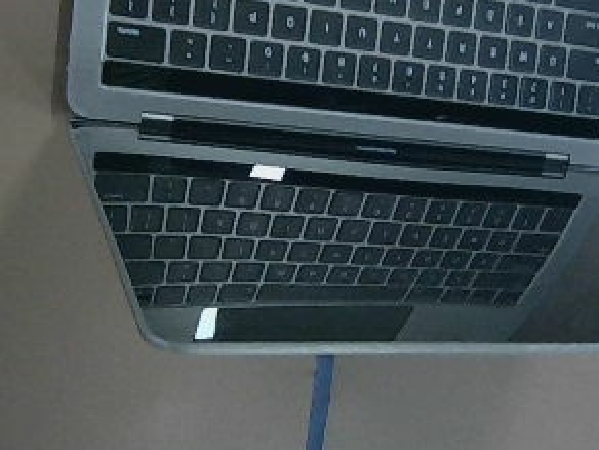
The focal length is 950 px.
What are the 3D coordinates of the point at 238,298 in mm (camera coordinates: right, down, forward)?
(-18, 23, 293)

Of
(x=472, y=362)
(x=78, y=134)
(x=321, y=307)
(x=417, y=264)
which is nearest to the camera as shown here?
(x=321, y=307)

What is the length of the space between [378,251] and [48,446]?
0.659 feet

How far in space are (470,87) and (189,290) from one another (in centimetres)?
25.4

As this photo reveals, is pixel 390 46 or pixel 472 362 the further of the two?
pixel 472 362

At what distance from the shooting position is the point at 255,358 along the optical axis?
19.06 inches

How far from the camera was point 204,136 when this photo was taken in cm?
44.8

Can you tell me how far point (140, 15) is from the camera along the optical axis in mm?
429

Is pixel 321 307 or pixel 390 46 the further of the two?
pixel 390 46

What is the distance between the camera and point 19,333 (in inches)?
17.34

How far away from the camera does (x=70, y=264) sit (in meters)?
0.444

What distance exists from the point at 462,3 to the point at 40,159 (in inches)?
8.80

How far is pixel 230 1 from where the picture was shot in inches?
17.50

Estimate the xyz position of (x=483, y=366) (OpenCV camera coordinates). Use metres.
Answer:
(0.103, 0.080, 0.534)

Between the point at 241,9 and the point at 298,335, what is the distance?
21.9 cm

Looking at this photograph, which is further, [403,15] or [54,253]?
[403,15]

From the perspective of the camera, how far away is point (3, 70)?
0.421m

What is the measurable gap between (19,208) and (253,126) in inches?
4.47

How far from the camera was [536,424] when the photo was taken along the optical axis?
554mm

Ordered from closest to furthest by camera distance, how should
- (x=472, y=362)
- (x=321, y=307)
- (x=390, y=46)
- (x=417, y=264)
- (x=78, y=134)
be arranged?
1. (x=321, y=307)
2. (x=417, y=264)
3. (x=78, y=134)
4. (x=390, y=46)
5. (x=472, y=362)

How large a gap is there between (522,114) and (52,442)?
0.291 metres

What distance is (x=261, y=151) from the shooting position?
0.450 meters

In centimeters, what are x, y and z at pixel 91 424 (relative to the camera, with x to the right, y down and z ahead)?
(-9.9, 9.5, 45.9)
